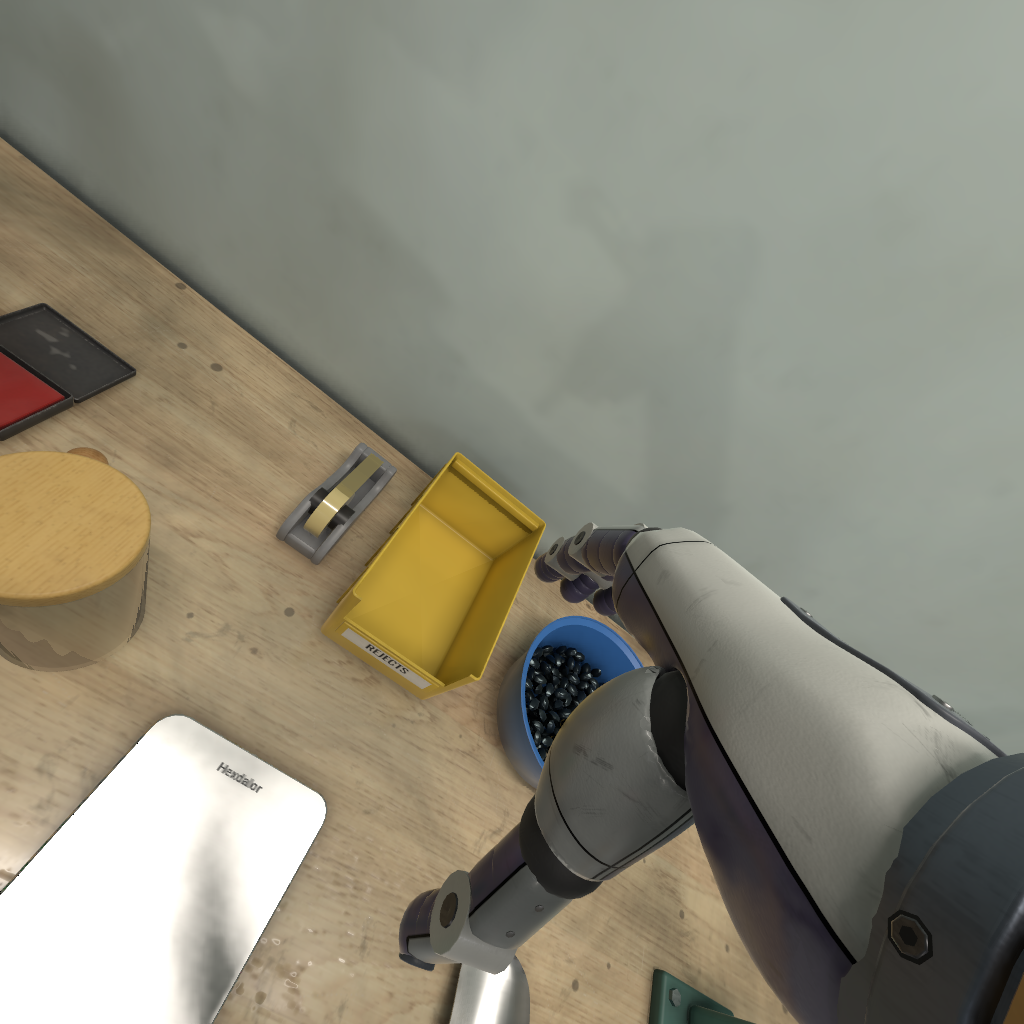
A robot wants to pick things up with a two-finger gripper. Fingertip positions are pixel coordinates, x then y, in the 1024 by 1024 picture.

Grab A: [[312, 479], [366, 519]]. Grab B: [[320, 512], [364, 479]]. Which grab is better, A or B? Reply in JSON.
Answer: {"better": "A", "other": "too_narrow"}

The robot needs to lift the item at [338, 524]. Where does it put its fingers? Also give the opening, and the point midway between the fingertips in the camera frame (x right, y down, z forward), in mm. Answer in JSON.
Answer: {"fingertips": [[316, 475], [369, 514]], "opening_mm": 76, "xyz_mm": [-201, -20, 565]}

